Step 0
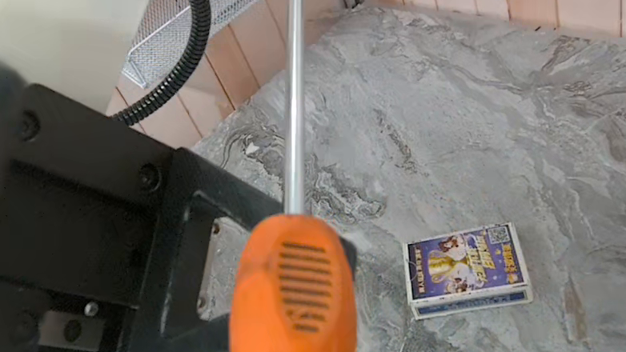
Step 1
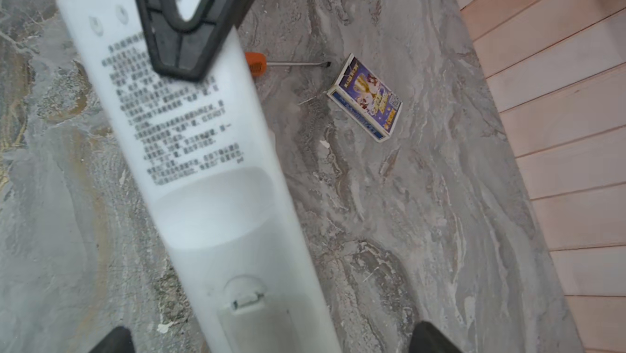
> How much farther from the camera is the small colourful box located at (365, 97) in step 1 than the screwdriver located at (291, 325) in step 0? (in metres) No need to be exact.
0.28 m
